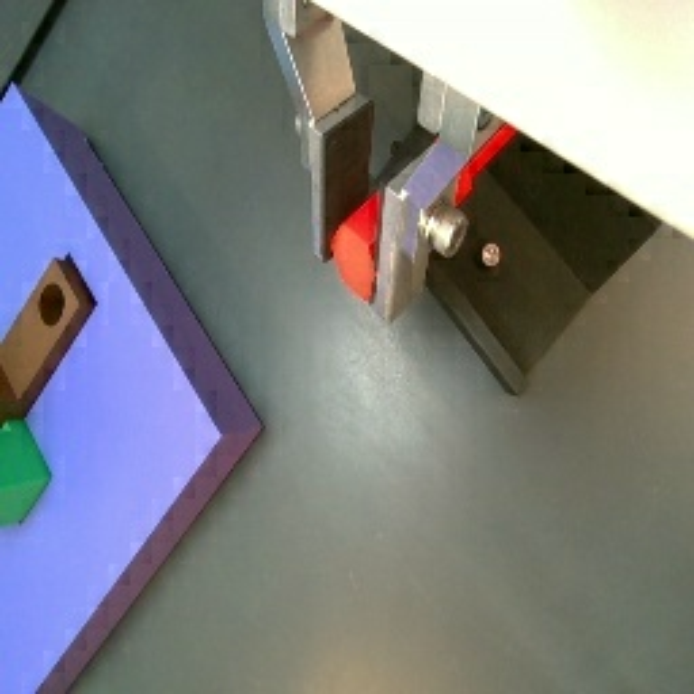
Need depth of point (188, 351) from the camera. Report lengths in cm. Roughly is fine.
25 centimetres.

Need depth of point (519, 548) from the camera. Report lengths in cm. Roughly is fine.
23 centimetres.

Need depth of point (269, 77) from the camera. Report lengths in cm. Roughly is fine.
28 centimetres.

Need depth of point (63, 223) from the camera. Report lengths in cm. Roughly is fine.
26 centimetres.

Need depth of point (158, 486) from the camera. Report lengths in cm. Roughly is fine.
23 centimetres.

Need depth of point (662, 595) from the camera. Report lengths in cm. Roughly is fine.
21 centimetres.

